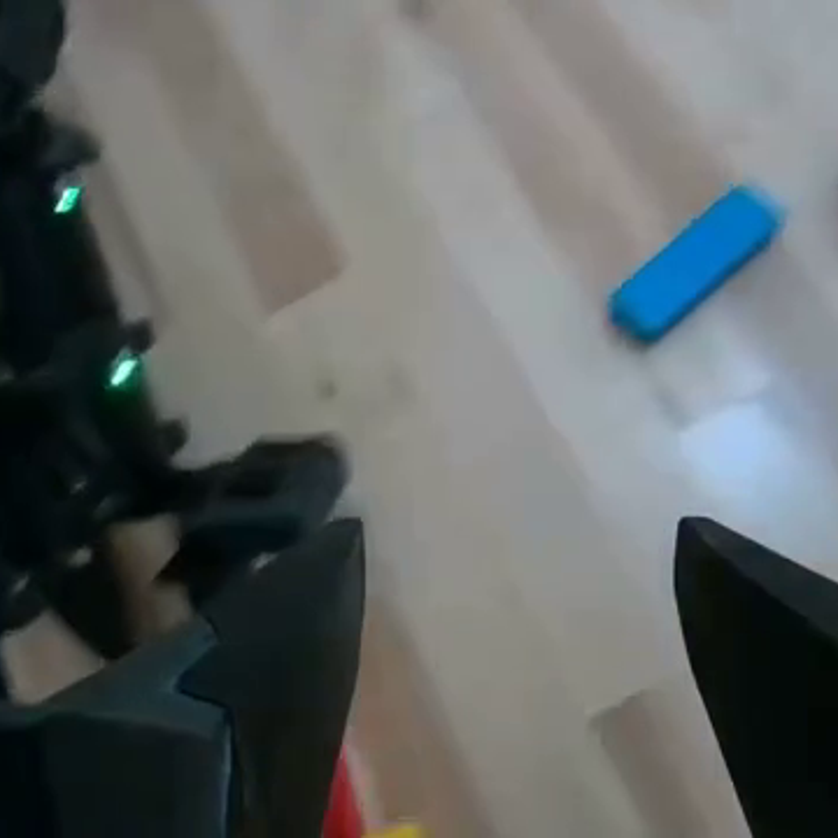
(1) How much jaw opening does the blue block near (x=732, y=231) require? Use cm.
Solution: 2.6
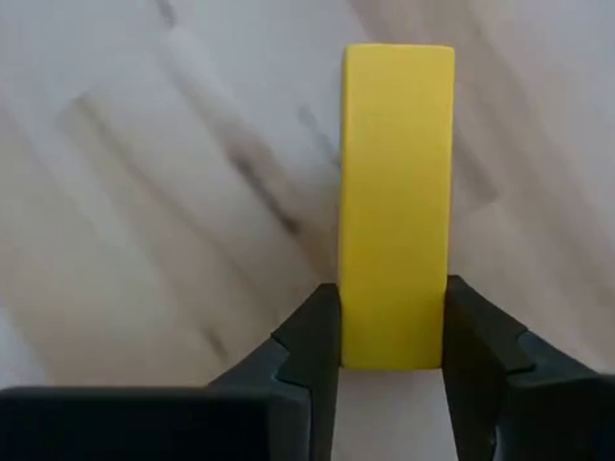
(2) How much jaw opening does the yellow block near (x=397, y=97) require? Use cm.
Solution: 2.3
